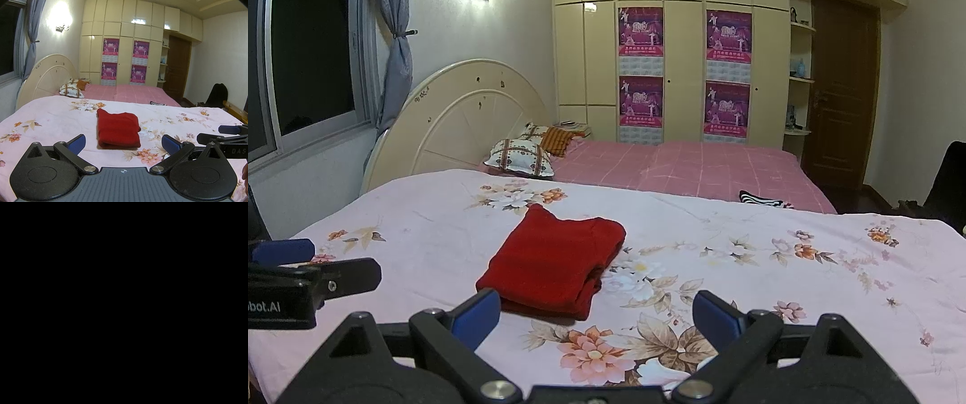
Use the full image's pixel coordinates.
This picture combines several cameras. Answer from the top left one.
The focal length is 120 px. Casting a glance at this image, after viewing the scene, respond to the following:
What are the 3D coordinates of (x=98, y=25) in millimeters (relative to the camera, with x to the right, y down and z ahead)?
(-646, -2063, 2312)

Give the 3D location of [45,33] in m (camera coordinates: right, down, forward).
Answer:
(-1.122, -1.060, 1.117)

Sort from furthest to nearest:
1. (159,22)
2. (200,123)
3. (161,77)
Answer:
1. (161,77)
2. (159,22)
3. (200,123)

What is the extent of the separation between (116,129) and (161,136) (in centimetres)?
22.8

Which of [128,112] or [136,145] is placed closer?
[136,145]

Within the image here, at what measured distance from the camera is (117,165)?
35.5cm

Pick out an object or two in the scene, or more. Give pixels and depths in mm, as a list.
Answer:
- red garment (118, 127): 489 mm
- floral bedspread (54, 118): 563 mm
- pillows (71, 90): 1576 mm

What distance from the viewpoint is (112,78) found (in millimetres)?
2925

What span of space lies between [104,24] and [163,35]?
172.7cm

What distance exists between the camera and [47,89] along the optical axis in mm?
1420

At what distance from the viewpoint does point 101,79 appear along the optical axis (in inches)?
114.95

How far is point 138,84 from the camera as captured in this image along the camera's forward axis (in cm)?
302.1

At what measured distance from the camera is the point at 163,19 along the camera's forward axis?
7.360 ft

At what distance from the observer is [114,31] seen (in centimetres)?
240.7

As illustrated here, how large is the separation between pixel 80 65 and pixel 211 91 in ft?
11.406

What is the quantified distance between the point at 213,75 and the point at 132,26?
7.862ft

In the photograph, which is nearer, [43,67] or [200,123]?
[200,123]

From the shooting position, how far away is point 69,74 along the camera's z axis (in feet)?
6.932
